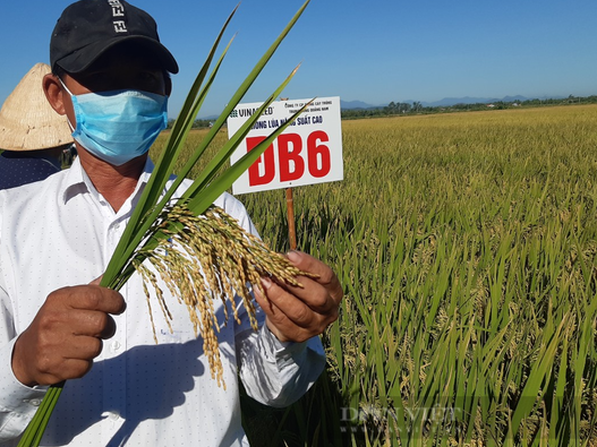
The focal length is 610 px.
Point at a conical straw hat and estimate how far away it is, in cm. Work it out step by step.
Pixel: (28, 118)
Edge pixels: (15, 149), (49, 67)
Size in the image = √((49 - 15)² + (149 - 67)²) = 89 px
True size ≈ 25.7 cm
Distance = focal length × true size / size in the image = 610 × 25.7 / 89 = 176.1 cm
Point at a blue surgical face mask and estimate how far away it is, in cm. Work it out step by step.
Pixel: (118, 122)
Edge pixels: (68, 121), (167, 120)
Size in the image = √((167 - 68)² + (121 - 120)²) = 99 px
True size ≈ 15.7 cm
Distance = focal length × true size / size in the image = 610 × 15.7 / 99 = 96.7 cm
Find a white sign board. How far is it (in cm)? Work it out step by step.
Pixel: (291, 145)
Edge pixels: (231, 160), (340, 131)
Size in the image = √((340 - 231)² + (160 - 131)²) = 113 px
True size ≈ 41.9 cm
Distance = focal length × true size / size in the image = 610 × 41.9 / 113 = 226.2 cm
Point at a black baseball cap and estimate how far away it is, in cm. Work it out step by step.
Pixel: (103, 34)
Edge pixels: (52, 34), (158, 33)
Size in the image = √((158 - 52)² + (34 - 33)²) = 106 px
True size ≈ 16.2 cm
Distance = focal length × true size / size in the image = 610 × 16.2 / 106 = 93.2 cm
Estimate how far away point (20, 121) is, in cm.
174.7
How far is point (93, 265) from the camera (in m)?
0.919
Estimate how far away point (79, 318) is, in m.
0.676
